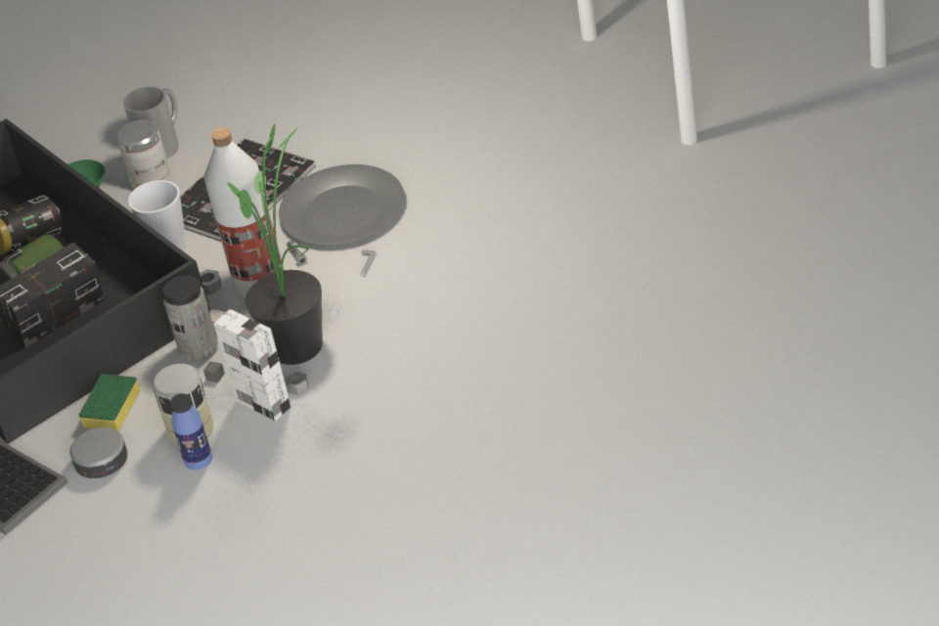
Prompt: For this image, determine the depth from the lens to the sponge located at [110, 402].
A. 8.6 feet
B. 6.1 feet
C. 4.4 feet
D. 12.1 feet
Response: D

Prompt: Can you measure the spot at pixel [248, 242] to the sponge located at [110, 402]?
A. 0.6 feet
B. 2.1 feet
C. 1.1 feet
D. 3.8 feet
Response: C

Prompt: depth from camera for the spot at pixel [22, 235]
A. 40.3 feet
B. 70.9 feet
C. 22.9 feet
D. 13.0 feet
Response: D

